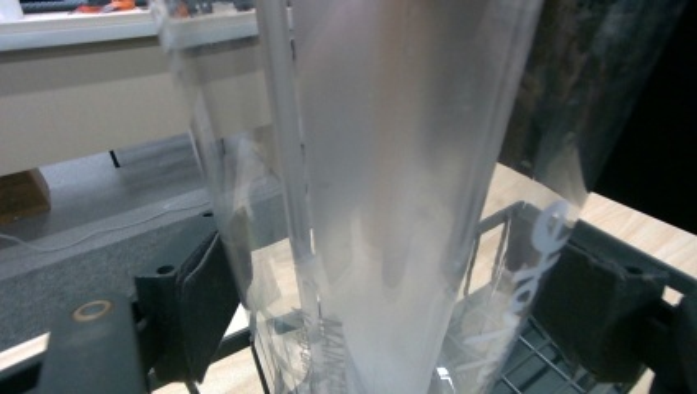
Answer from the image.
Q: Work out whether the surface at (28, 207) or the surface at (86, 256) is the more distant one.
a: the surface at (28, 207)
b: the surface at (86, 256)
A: a
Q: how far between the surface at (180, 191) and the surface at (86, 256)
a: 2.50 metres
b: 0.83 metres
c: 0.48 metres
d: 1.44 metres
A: c
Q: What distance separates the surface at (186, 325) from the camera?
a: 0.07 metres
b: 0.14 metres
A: a
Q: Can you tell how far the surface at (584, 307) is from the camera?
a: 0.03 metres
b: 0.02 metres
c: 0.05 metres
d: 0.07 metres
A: d
